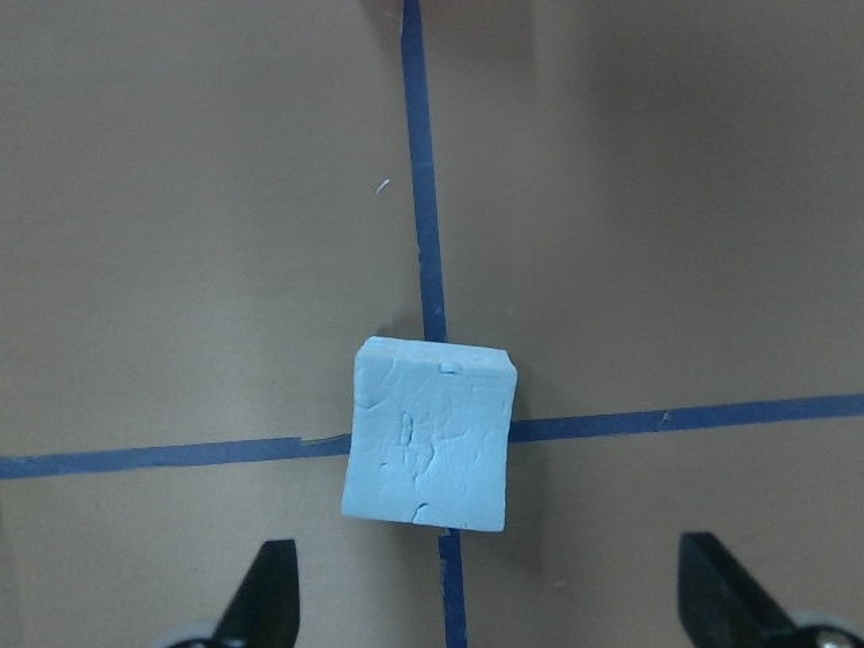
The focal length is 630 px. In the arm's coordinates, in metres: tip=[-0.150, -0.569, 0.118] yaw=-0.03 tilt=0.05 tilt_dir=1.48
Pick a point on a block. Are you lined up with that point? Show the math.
Block: pixel (434, 404)
Spot straight below the gripper: (471, 478)
Offset right in the image ≈ -0.013 m
Offset up in the image ≈ 0.027 m
Image right, in the arm's axes = (cos(yaw), sin(yaw)) = (cos(-0.03), sin(-0.03)) = (1.000, -0.030)
Image up, in the arm's axes = (-sin(yaw), cos(yaw)) = (0.030, 1.000)
Move = offset right × image right + offset up × image up = -0.013 × (1.000, -0.030) + 0.027 × (0.030, 1.000) = (-0.012, 0.027) m
Goal = tip + move = (-0.150, -0.569) + (-0.012, 0.027) = (-0.162, -0.542) m
Length of the move = √((-0.012)² + 0.027²) = 0.030 m
Lined up (within 0.02 m)? 0.030 ≥ 0.02, so no
